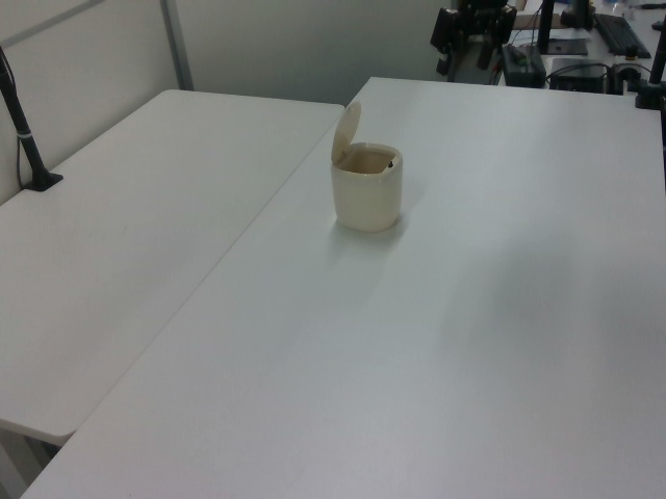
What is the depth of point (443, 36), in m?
0.982
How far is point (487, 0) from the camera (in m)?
0.951
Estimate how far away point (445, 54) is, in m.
1.015
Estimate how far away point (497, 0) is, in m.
0.954
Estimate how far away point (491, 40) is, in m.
1.029
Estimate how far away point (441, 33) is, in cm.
98.4
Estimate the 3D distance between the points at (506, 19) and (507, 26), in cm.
1.3
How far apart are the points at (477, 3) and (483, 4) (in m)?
0.009
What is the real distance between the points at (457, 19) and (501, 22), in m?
0.103
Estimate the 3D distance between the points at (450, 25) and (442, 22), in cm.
1.3
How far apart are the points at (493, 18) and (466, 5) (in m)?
0.064
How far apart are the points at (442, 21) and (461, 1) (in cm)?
4.2
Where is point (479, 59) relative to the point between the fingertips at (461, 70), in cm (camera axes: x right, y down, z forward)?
3.3, -2.2, 1.4
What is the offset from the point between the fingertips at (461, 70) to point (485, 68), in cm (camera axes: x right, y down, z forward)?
4.2, -0.6, 0.8
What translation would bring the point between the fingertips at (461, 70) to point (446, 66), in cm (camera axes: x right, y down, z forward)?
-3.1, 0.4, -3.8
